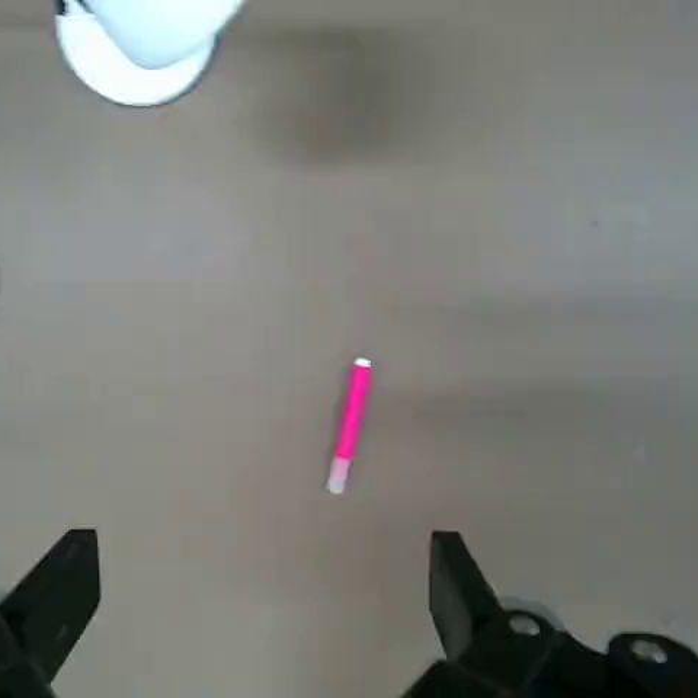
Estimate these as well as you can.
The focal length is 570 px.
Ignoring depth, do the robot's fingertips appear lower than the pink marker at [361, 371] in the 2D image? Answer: yes
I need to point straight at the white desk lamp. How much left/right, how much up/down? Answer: 2.6 inches left and 6.9 inches up
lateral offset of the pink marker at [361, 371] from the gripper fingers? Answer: 2.4 inches right
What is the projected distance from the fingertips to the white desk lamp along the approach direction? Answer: 4.8 inches
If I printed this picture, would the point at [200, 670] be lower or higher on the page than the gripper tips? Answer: lower
